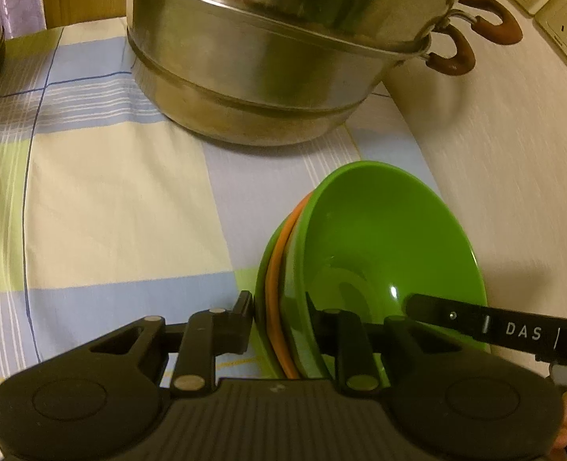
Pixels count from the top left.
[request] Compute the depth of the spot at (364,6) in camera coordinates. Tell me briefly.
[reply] I'd estimate 0.12 m.
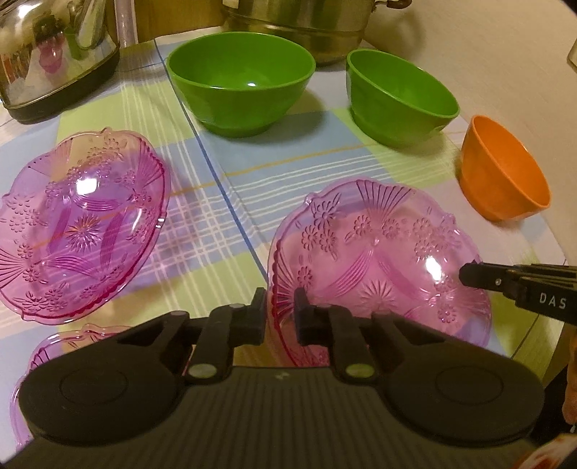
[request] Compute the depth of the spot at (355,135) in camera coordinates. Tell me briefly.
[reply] I'd estimate 0.30 m.
